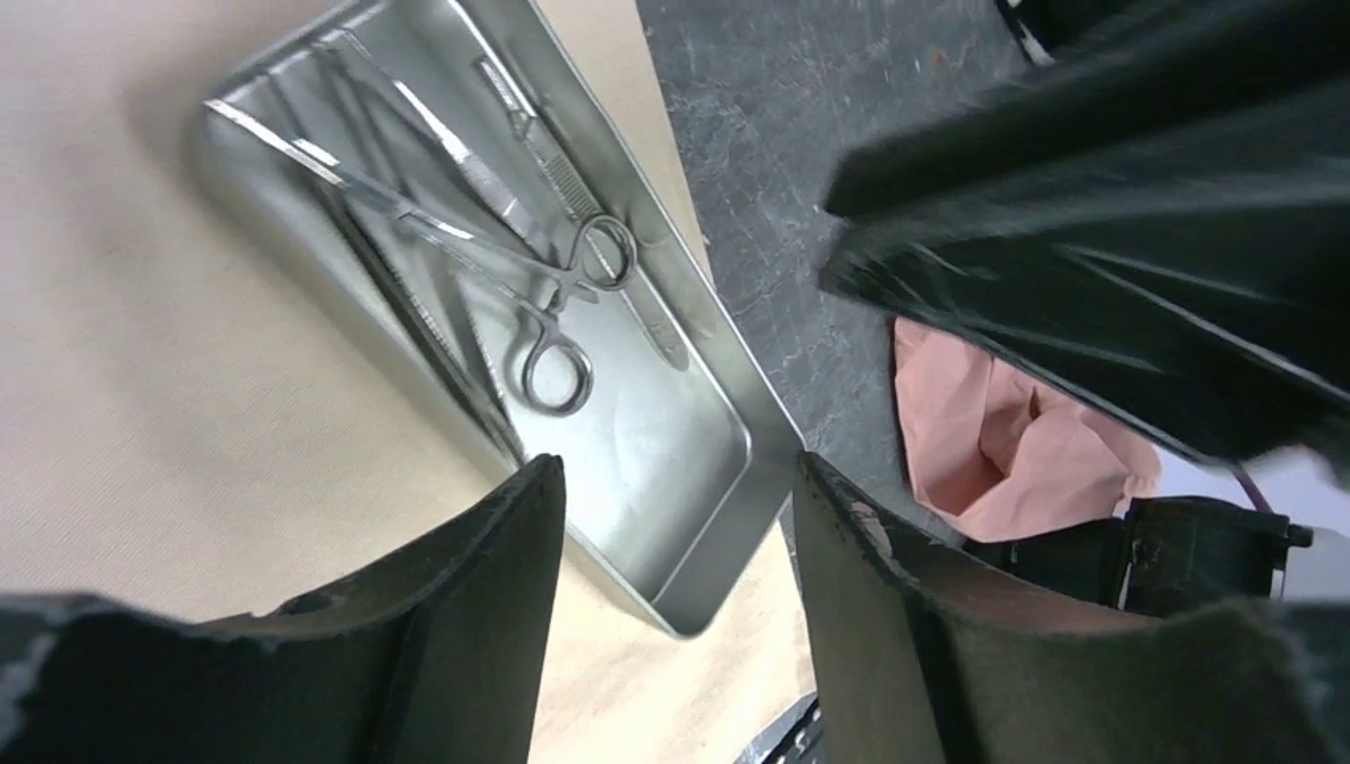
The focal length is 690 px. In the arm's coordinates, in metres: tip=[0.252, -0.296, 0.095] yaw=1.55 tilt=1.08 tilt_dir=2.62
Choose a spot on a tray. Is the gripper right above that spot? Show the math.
Tray: at (677, 446)
Going straight down, the gripper lands at: (505, 446)
Offset right in the image ≈ 0.071 m
Offset up in the image ≈ -0.005 m
Image right, in the arm's axes = (cos(yaw), sin(yaw)) = (cos(1.55), sin(1.55)) = (0.021, 1.000)
Image up, in the arm's axes = (-sin(yaw), cos(yaw)) = (-1.000, 0.021)
Move = offset right × image right + offset up × image up = 0.071 × (0.021, 1.000) + (-0.005) × (-1.000, 0.021) = (0.006, 0.071) m
Target = tip + move = (0.252, -0.296) + (0.006, 0.071) = (0.258, -0.225) m
Distance to move = √(0.006² + 0.071²) = 0.071 m
Lined up (within 0.02 m)? 0.071 ≥ 0.02, so no
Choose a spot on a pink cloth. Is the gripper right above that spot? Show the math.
Pink cloth: at (1029, 465)
Going straight down, the gripper lands at: (505, 446)
Offset right in the image ≈ 0.314 m
Offset up in the image ≈ -0.028 m
Image right, in the arm's axes = (cos(yaw), sin(yaw)) = (cos(1.55), sin(1.55)) = (0.021, 1.000)
Image up, in the arm's axes = (-sin(yaw), cos(yaw)) = (-1.000, 0.021)
Move = offset right × image right + offset up × image up = 0.314 × (0.021, 1.000) + (-0.028) × (-1.000, 0.021) = (0.035, 0.313) m
Target = tip + move = (0.252, -0.296) + (0.035, 0.313) = (0.287, 0.017) m
Distance to move = √(0.035² + 0.313²) = 0.315 m
Lined up (within 0.02 m)? 0.315 ≥ 0.02, so no
